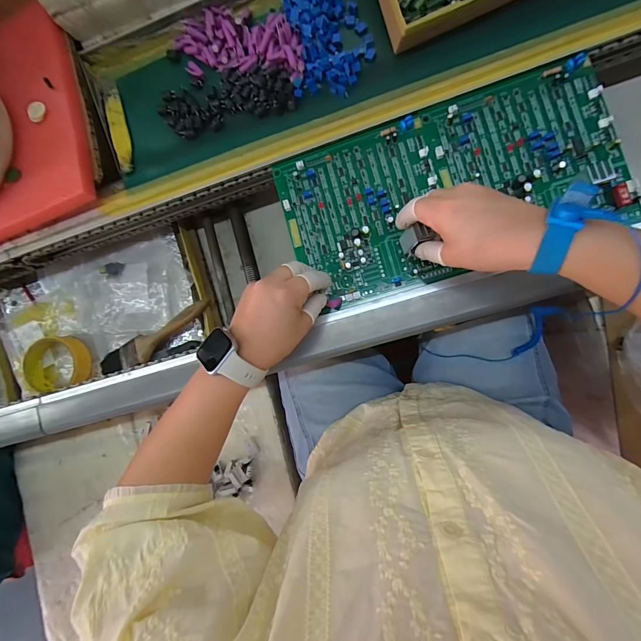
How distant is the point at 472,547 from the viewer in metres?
0.213

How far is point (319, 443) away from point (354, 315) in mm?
234

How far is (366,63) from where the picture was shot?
39.4cm

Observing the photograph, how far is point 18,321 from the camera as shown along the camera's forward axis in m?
0.561

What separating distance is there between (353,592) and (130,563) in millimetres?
178

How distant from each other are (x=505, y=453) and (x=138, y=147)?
0.517 metres

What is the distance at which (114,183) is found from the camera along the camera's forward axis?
1.428 feet

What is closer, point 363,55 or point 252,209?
point 363,55

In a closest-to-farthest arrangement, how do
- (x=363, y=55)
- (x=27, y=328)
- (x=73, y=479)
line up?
(x=363, y=55)
(x=27, y=328)
(x=73, y=479)

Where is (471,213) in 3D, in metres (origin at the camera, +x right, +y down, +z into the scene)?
(0.120, -0.085, 0.275)

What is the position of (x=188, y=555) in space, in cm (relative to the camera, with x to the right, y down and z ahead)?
(-10.1, 18.0, 26.5)

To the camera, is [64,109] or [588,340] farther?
[588,340]

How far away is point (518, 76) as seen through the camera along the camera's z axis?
0.375 m

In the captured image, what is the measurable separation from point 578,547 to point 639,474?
88 millimetres

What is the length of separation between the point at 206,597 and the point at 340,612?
10.0 centimetres

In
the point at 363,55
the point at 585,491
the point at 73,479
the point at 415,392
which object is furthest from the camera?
the point at 73,479

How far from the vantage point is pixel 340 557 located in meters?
0.238

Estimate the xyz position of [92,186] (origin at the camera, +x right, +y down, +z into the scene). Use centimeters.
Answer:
(-27.3, -16.0, 41.4)

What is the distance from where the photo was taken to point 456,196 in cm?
28.4

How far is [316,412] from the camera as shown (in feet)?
1.766

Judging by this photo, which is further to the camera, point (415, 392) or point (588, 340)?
point (588, 340)

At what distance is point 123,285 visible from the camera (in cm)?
52.4

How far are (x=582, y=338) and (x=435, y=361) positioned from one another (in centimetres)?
28.0
